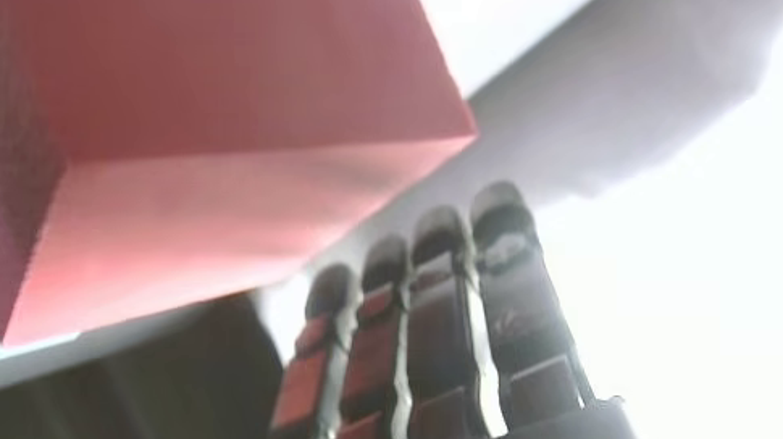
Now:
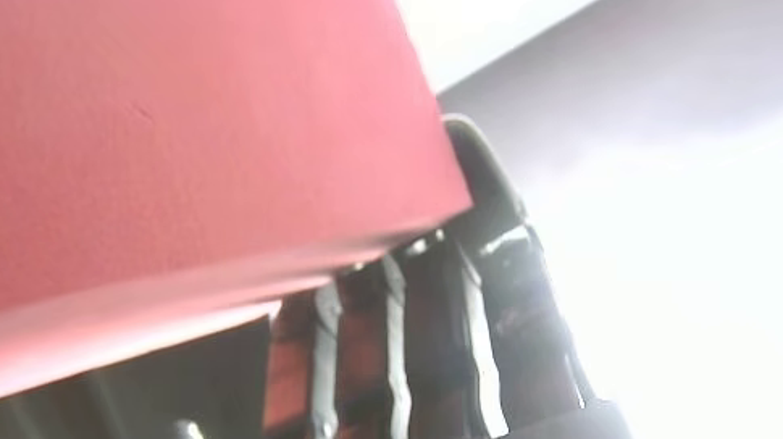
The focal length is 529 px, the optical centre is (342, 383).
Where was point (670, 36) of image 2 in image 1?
[569, 100]
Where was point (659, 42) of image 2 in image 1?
[561, 106]
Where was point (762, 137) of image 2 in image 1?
[662, 170]
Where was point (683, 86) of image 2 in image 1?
[588, 137]
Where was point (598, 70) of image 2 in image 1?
[517, 133]
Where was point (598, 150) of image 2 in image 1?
[531, 197]
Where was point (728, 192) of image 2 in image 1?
[645, 218]
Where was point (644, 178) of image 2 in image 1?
[573, 215]
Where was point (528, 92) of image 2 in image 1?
[467, 158]
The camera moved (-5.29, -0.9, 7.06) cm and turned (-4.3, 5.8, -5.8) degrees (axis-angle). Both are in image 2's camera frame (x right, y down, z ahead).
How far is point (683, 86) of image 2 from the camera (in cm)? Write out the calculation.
Match in image 1: (588, 137)
Lens distortion: small
With the camera's turn undone = (588, 137) rotated by (4.3, -5.8, 5.8) degrees = (558, 123)
Disparity in x = 558 − 683 = -125 px
Pixels from centre = 558 − 342 = 216 px
Depth = (focal length × move right − pixels from centre × move ahead) ÷ disparity = (529 × (-5.29) − 216 × 7.06) ÷ (-125) = (-2798.41 − 1524.96) ÷ (-125) = -4323.37 ÷ (-125) = 34.6 cm
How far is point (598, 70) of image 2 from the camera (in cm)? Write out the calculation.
Match in image 1: (517, 133)
Lens distortion: small
With the camera's turn undone = (517, 133) rotated by (4.3, -5.8, 5.8) degrees = (491, 108)
Disparity in x = 491 − 598 = -107 px
Pixels from centre = 491 − 342 = 149 px
Depth = (focal length × move right − pixels from centre × move ahead) ÷ disparity = (529 × (-5.29) − 149 × 7.06) ÷ (-107) = (-2798.41 − 1051.94) ÷ (-107) = -3850.35 ÷ (-107) = 36.0 cm
